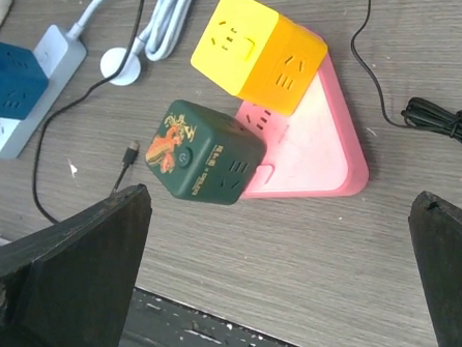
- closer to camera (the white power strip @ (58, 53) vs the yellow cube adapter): the yellow cube adapter
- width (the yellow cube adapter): 5.6 cm
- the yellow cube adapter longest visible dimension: 8.1 cm
